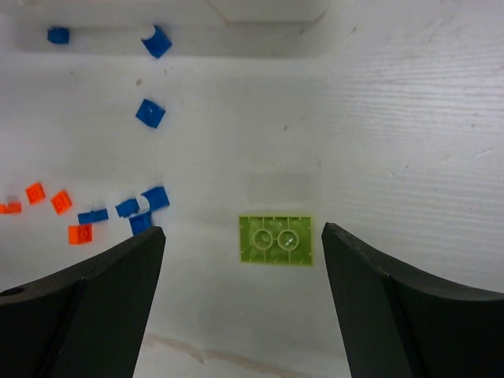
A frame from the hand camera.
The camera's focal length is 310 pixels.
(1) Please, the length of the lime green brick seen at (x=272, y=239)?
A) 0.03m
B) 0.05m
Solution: B)
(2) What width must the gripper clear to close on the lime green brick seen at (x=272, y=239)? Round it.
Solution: 0.03m
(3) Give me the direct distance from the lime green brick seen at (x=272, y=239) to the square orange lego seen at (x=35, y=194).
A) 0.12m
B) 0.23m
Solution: B)
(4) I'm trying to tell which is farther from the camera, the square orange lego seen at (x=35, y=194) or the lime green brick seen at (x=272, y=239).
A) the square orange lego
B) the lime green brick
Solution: A)
